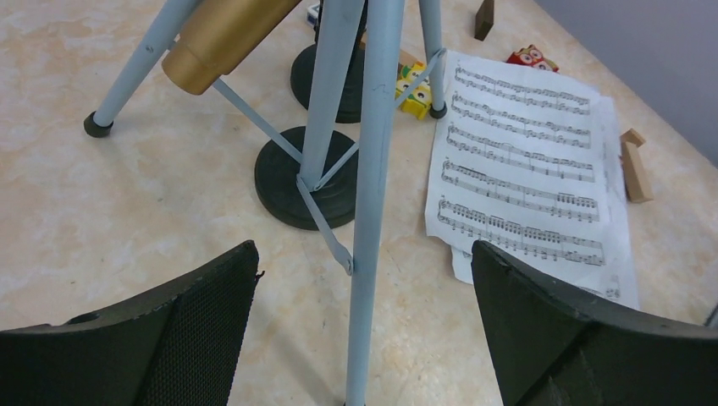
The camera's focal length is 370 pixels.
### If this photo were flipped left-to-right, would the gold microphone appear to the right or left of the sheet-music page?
right

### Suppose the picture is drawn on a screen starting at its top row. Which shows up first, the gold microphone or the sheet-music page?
the gold microphone

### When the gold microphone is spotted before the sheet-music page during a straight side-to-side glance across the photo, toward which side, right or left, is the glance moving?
right

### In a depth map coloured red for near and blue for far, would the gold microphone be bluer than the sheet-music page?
no

